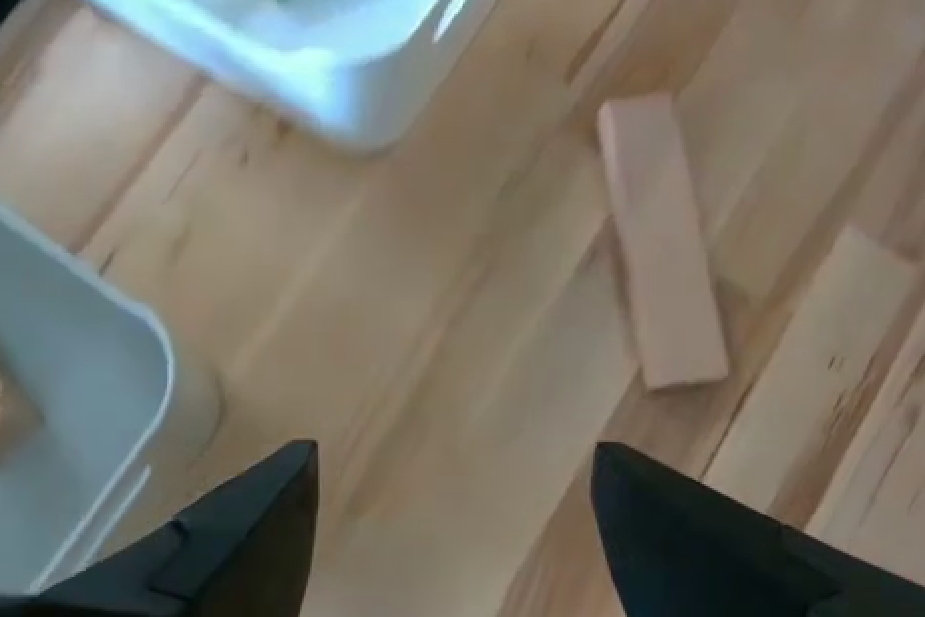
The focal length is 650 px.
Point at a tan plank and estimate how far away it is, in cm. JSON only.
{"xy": [667, 277], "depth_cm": 25.4}
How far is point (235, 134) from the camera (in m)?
0.278
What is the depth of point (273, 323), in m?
0.266
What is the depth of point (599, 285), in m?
0.268
